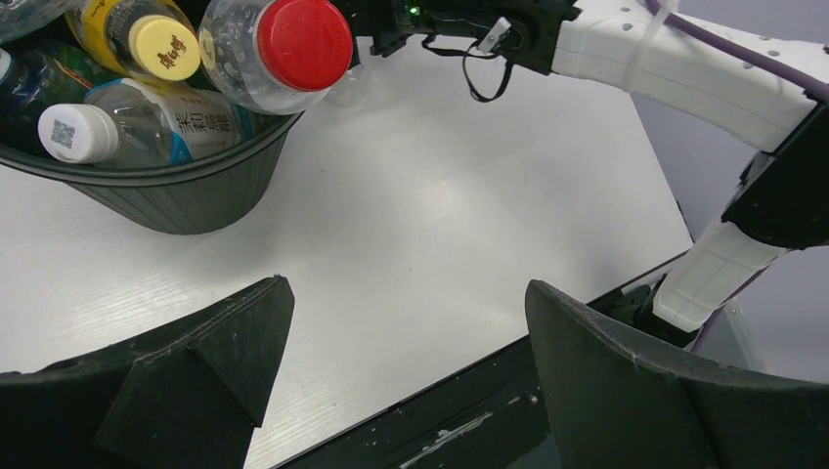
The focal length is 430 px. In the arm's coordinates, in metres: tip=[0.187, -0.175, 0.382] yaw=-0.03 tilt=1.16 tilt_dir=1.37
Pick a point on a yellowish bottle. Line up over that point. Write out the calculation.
Yellowish bottle: pixel (133, 33)
Spot straight below the gripper: (301, 324)
Gap right in the picture ≈ -0.119 m
Gap up in the picture ≈ 0.124 m
Picture right, in the arm's axes = (cos(yaw), sin(yaw)) = (cos(-0.03), sin(-0.03)) = (1.000, -0.030)
Picture up, in the arm's axes = (-sin(yaw), cos(yaw)) = (0.030, 1.000)
Move = gap right × picture right + gap up × picture up = -0.119 × (1.000, -0.030) + 0.124 × (0.030, 1.000) = (-0.115, 0.128) m
New position = tip + move = (0.187, -0.175) + (-0.115, 0.128) = (0.072, -0.047) m
Length of the move = √((-0.115)² + 0.128²) = 0.172 m
Lined up before moving (within 0.02 m)? 0.172 ≥ 0.02, so no
